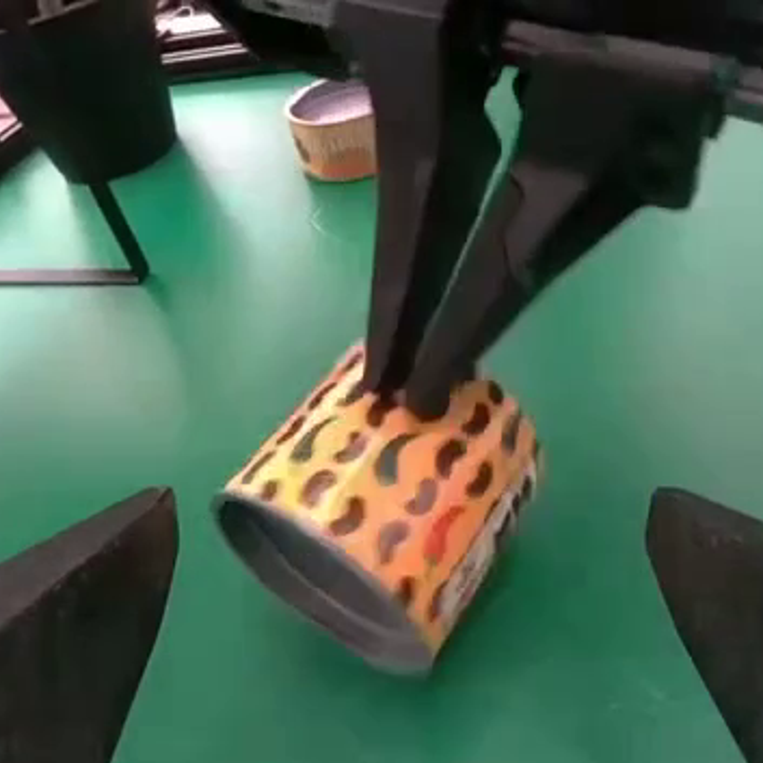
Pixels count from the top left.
Q: From the camera, how far is the yellow-patterned can? No need to be exact.
A: 14 cm.
